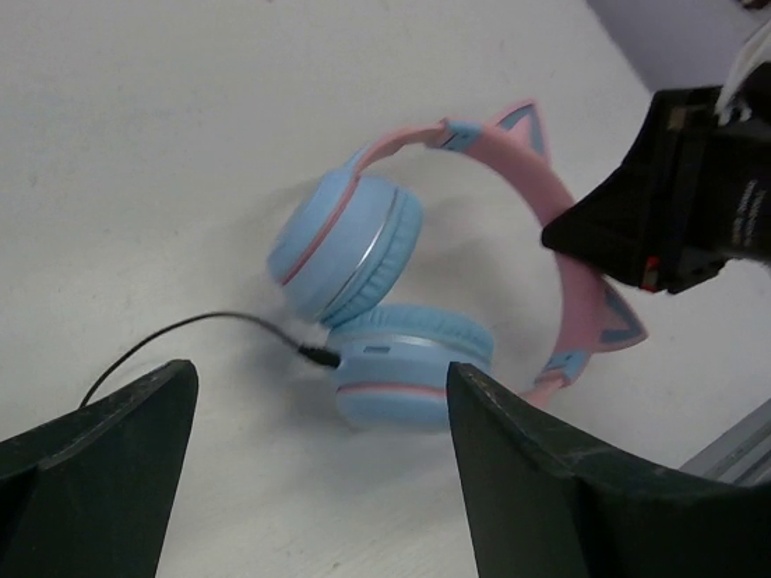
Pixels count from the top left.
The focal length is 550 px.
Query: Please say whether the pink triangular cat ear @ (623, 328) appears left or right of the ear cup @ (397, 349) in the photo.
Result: right
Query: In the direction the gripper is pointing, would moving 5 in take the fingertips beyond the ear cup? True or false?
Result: true
